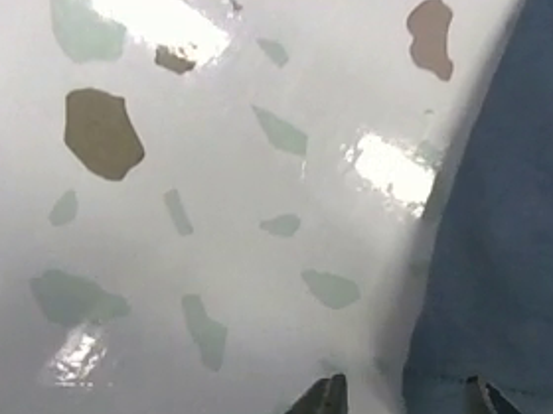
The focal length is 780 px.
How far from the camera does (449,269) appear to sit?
0.608 ft

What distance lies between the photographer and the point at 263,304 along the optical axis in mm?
186

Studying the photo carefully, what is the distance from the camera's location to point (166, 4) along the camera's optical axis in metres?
0.189

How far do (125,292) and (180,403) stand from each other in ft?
0.094

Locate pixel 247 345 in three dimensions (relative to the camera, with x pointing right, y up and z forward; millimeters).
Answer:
(-7, -33, 185)

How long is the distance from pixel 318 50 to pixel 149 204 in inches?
2.10

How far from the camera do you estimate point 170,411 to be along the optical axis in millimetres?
184

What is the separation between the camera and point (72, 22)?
0.188 m

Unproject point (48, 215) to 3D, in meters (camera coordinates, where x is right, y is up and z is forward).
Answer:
(-0.050, -0.003, 0.186)

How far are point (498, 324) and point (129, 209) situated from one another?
91 millimetres

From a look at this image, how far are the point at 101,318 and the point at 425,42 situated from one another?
100 millimetres

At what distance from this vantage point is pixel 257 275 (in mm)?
186

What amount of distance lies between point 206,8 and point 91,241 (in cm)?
5.9

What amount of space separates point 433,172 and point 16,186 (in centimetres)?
9.5

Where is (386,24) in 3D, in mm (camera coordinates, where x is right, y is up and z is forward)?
(27, 43, 190)

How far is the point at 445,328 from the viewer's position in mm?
184

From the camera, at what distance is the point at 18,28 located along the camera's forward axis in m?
0.188

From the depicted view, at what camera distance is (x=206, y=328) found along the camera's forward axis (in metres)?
0.185
